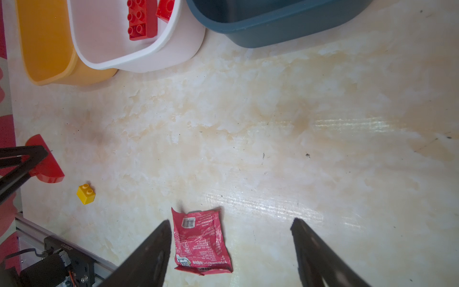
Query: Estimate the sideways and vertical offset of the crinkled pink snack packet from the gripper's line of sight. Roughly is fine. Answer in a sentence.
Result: Along its own axes, the gripper should go toward the crinkled pink snack packet by 0.04 m left and 0.13 m down.
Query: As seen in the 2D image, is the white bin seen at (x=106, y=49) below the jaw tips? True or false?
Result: False.
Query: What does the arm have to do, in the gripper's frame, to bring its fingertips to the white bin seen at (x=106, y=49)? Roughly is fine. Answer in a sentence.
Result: The move that takes the tool tip to the white bin seen at (x=106, y=49), in its own frame, is 0.17 m left, 0.09 m up and 0.19 m forward.
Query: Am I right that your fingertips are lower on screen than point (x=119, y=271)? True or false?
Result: False.
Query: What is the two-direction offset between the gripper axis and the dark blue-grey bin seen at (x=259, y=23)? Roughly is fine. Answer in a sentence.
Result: The lateral and vertical move bringing the gripper in line with the dark blue-grey bin seen at (x=259, y=23) is 0.02 m right and 0.10 m up.
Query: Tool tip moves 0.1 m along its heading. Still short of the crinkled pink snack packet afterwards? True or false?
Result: False
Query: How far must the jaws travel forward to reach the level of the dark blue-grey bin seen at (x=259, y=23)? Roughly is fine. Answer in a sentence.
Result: To be level with the dark blue-grey bin seen at (x=259, y=23), the gripper must still advance 0.07 m.
